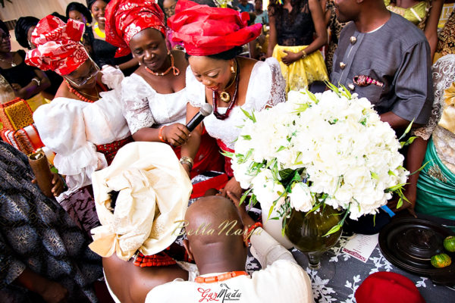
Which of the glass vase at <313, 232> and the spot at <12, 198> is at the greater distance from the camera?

spot at <12, 198>

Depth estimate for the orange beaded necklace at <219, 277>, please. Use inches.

34.4

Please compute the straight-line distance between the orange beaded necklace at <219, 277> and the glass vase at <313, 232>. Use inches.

11.0

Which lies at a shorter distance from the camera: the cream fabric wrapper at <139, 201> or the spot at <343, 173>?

spot at <343, 173>

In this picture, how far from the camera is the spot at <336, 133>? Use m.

0.725

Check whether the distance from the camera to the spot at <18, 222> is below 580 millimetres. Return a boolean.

False

